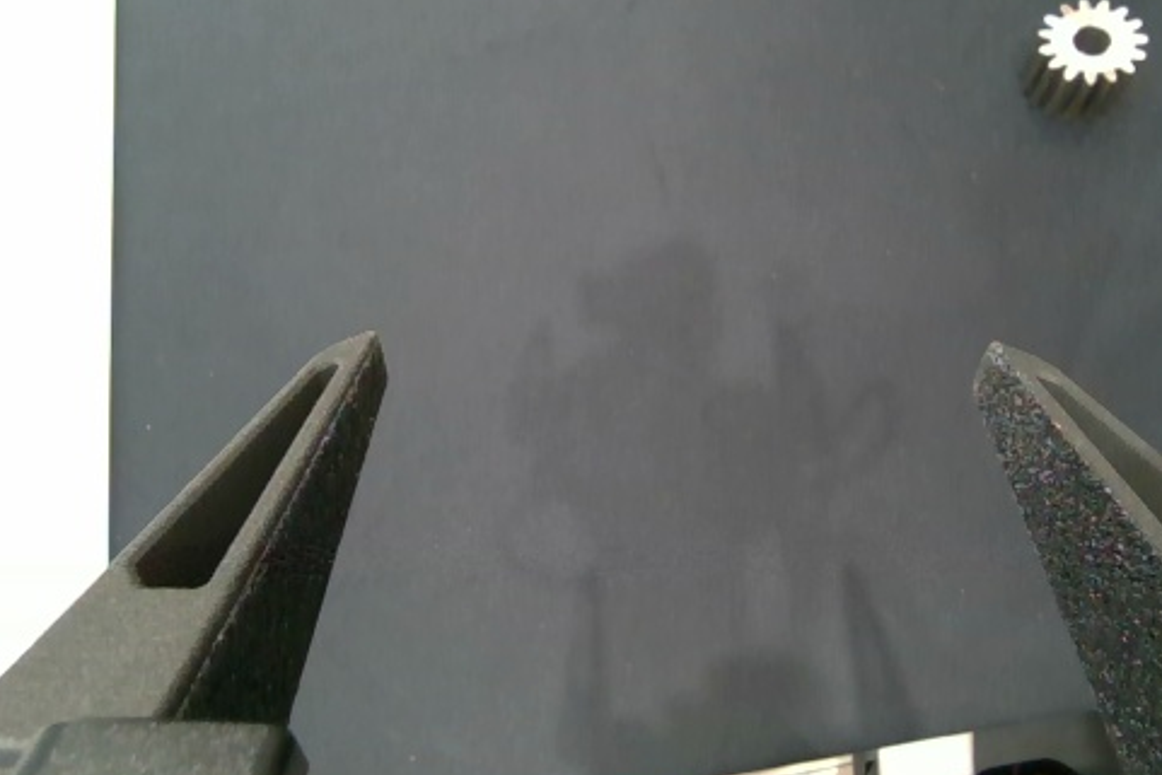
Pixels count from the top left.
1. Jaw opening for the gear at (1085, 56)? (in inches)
1.5
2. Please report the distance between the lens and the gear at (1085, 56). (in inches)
12.6
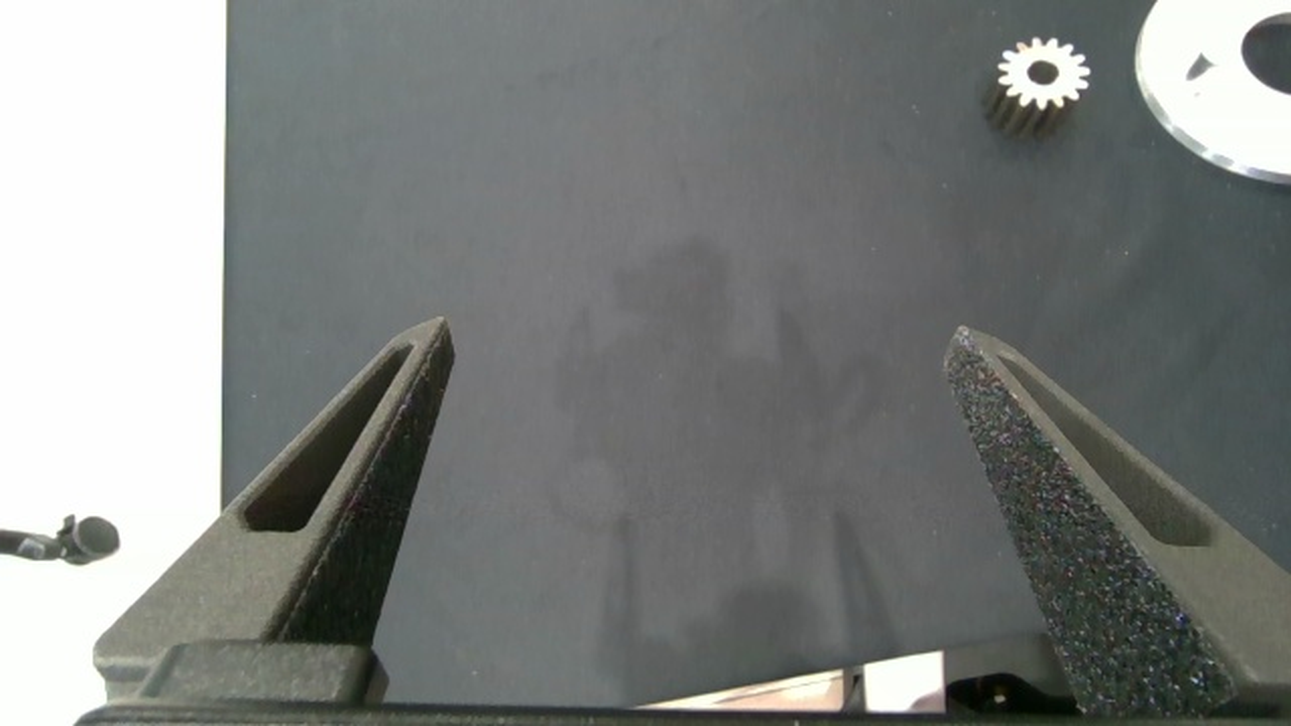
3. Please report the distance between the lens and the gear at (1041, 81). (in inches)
12.9
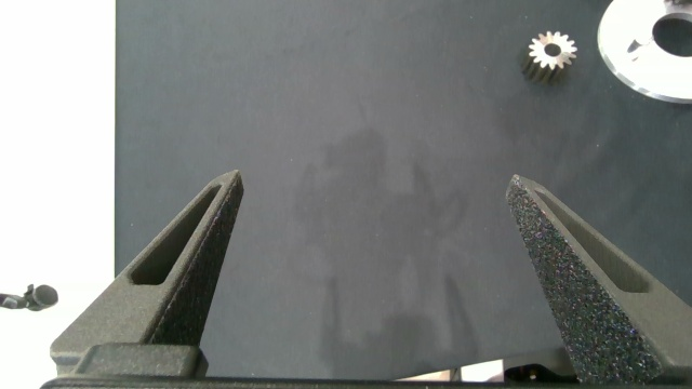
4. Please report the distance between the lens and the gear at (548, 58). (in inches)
12.7
